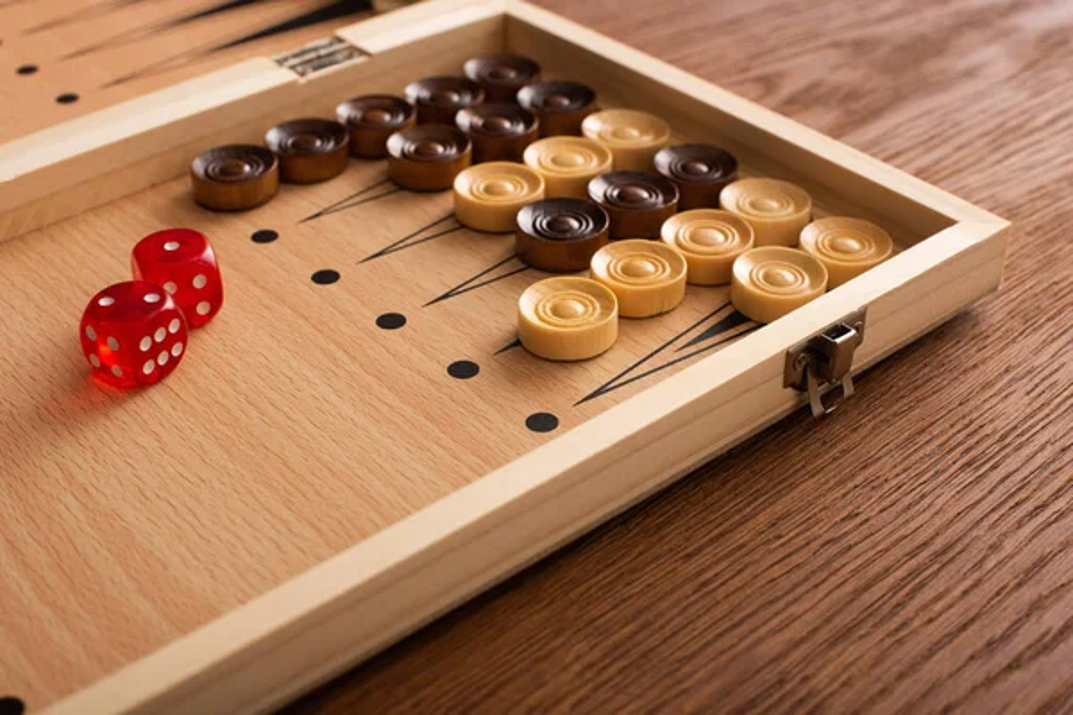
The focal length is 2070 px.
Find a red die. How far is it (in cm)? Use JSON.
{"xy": [133, 335], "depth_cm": 37.1}
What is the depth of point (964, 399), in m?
0.39
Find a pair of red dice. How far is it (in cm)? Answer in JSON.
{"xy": [152, 310], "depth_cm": 37.3}
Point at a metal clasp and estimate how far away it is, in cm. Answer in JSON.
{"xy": [827, 363], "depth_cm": 37.1}
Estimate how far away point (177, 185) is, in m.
0.44
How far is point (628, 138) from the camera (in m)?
0.45
